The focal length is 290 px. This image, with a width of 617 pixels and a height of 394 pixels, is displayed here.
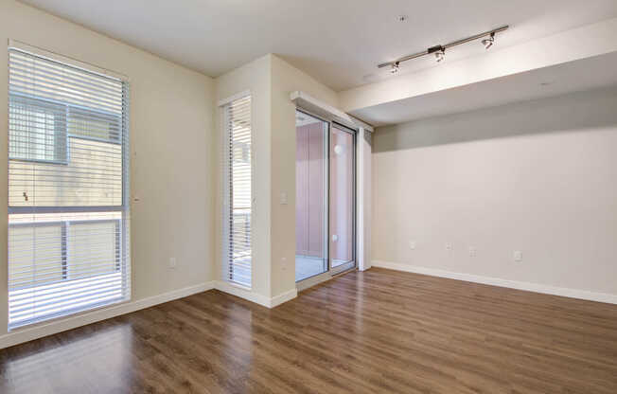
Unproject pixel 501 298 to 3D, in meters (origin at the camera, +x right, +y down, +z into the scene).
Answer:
(2.32, 1.22, 3.46)

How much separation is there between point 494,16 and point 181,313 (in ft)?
13.4

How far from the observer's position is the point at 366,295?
140 inches

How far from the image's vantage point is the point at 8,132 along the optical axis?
2328mm

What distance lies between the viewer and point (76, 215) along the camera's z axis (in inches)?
106

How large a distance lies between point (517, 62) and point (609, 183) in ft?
6.23

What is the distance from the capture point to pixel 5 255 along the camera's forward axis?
2.30 meters

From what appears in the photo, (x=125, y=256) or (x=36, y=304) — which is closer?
(x=36, y=304)

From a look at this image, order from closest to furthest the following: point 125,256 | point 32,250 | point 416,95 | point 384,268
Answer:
point 32,250 < point 125,256 < point 416,95 < point 384,268

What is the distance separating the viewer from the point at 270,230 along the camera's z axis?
3.21 meters

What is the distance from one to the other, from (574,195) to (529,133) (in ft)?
3.07

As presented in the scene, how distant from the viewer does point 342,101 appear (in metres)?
4.27

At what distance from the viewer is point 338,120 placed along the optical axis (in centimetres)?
432

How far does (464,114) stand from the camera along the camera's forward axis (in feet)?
14.0

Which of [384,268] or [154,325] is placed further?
[384,268]

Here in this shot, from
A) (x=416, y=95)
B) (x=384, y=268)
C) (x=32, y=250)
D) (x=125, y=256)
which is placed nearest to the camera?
(x=32, y=250)

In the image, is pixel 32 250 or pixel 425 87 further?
pixel 425 87

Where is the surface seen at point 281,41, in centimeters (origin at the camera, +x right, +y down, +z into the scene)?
(-28, -160, 296)

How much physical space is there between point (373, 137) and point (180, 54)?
326 cm

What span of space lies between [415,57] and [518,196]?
234cm

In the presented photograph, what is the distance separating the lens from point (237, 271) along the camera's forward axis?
3.61 metres

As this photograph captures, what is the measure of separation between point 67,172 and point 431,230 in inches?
182

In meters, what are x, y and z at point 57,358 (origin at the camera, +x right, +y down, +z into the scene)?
(-1.89, 1.21, 2.16)
